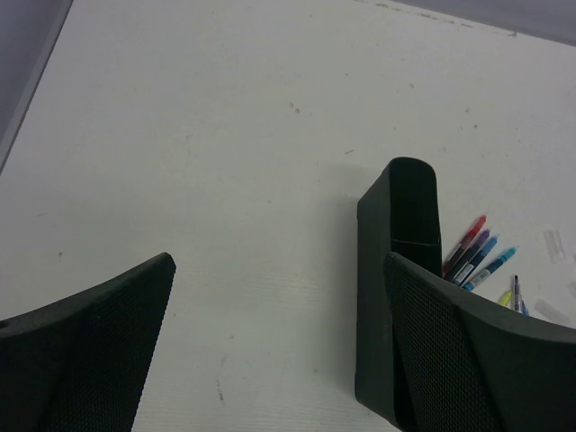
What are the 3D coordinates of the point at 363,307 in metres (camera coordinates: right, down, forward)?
(0.073, 0.093, 0.367)

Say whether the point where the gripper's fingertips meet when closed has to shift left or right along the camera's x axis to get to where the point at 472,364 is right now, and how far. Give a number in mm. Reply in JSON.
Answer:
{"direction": "right", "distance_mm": 48}

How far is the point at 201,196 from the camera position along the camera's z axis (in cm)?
39.7

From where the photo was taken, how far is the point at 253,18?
491 millimetres

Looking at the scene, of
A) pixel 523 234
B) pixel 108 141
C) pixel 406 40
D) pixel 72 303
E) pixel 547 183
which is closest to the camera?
pixel 72 303

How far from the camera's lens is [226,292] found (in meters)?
0.37

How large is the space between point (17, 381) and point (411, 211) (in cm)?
31.2

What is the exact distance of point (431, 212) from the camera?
33.3cm

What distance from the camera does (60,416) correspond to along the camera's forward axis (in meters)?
0.08

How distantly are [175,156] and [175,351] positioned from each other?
0.702 feet

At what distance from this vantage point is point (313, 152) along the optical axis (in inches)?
17.36

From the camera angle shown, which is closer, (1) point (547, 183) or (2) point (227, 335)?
(2) point (227, 335)

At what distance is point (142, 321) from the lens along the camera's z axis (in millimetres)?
120

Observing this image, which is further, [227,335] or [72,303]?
[227,335]

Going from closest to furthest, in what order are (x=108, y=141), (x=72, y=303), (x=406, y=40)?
(x=72, y=303) → (x=108, y=141) → (x=406, y=40)

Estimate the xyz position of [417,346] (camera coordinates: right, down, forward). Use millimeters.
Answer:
(39, 40, 110)

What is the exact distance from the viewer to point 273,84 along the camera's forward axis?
1.517ft

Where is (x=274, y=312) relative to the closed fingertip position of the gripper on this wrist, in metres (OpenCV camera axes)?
(-0.012, 0.075, 0.224)

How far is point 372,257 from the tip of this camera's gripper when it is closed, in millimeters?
225

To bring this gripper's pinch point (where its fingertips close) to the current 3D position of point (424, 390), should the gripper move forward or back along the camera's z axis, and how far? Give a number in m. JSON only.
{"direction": "back", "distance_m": 0.044}

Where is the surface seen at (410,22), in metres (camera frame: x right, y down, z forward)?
(0.184, -0.309, 0.545)

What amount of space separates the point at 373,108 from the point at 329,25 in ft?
0.49

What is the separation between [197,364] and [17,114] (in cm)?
34.3

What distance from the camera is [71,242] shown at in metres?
0.36

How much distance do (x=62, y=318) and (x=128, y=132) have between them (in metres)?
0.37

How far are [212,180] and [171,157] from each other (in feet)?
0.18
